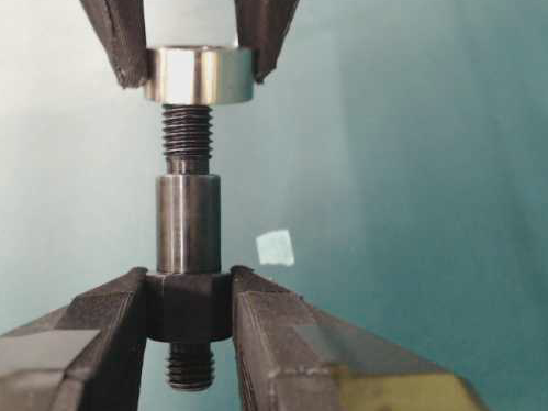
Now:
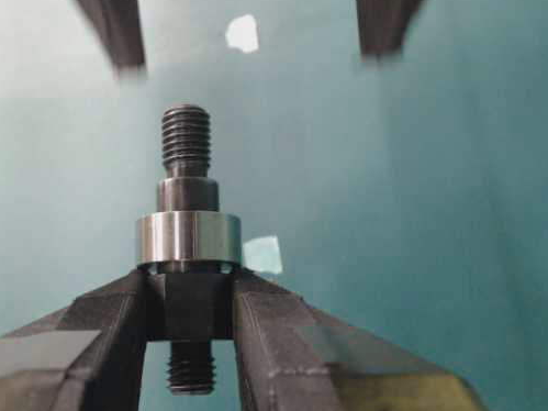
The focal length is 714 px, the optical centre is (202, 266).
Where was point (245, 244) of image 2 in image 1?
[258, 237]
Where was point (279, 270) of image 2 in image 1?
[291, 262]
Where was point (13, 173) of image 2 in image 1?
[33, 181]
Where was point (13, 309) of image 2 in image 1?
[31, 308]
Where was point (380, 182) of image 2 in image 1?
[387, 181]
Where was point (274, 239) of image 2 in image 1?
[285, 232]
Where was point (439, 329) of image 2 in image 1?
[450, 319]
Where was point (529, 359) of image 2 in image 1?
[541, 347]
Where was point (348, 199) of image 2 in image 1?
[356, 197]
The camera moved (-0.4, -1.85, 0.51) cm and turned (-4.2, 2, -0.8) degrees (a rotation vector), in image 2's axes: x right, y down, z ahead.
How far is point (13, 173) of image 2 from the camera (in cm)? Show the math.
Match in image 1: (33, 181)
Lens distortion: small
Corrected for the turn = (33, 181) rotated by (4.2, -2, 0.8) degrees = (6, 124)
Shift in y = 124 − 173 = -49 px
Pixels from centre = 124 − 266 = -142 px
Depth = (focal length × move down − pixels from centre × move ahead) / shift = (714 × (-1.85) − (-142) × 0.51) / (-49) = (-1320.9 − (-72.42)) / (-49) = -1248.48 / (-49) = 25.5 cm
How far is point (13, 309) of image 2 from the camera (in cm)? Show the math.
Match in image 1: (31, 308)
Lens distortion: small
Corrected for the turn = (31, 308) rotated by (4.2, -2, 0.8) degrees = (4, 253)
Shift in y = 253 − 309 = -56 px
Pixels from centre = 253 − 266 = -13 px
Depth = (focal length × move down − pixels from centre × move ahead) / shift = (714 × (-1.85) − (-13) × 0.51) / (-56) = (-1320.9 − (-6.63)) / (-56) = -1314.27 / (-56) = 23.5 cm
